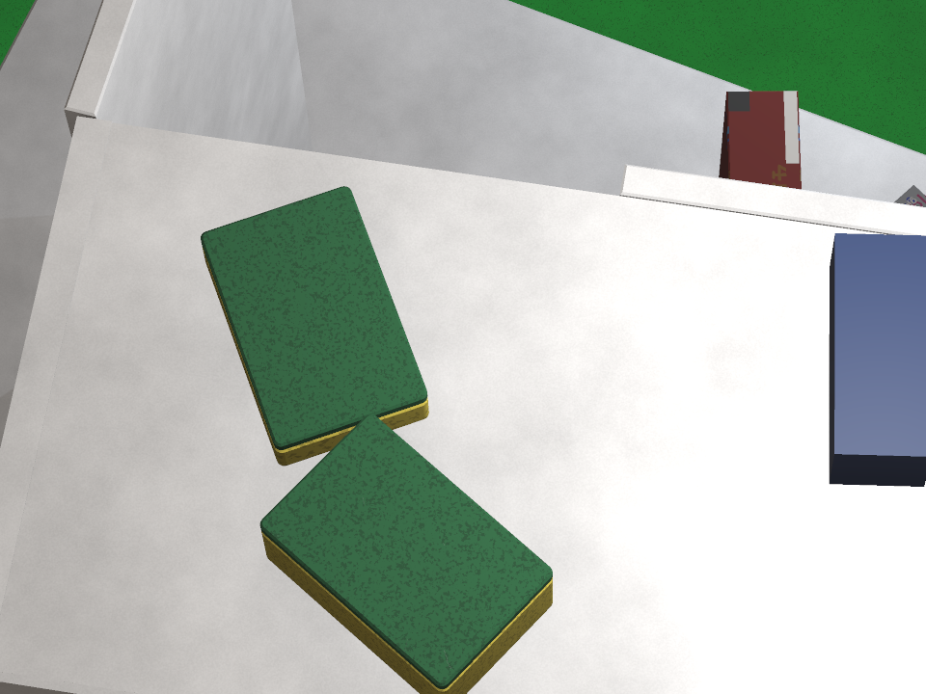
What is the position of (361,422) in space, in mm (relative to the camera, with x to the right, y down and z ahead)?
(-40, 29, 1482)

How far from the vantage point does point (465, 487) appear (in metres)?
1.51

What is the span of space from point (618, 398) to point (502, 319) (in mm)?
58

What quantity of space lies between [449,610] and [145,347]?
18.0 cm

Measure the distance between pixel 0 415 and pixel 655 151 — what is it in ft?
1.31

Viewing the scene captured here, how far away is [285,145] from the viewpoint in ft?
6.60

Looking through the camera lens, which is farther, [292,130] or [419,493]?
[292,130]

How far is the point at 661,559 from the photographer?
58.93 inches

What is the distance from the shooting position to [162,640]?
1.49 meters

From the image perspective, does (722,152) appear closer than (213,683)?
No

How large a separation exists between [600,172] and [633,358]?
0.64 metres

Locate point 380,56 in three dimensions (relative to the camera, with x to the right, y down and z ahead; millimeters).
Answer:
(-47, -167, 2194)

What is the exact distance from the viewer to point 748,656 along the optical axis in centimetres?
148.1

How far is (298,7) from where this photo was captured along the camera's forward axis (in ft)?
7.24

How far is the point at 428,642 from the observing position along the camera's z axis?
144.7 centimetres

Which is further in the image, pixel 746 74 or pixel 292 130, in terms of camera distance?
pixel 746 74

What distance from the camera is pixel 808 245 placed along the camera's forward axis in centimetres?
154.7

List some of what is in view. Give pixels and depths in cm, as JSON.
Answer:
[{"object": "sponge", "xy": [407, 561], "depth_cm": 145.9}]
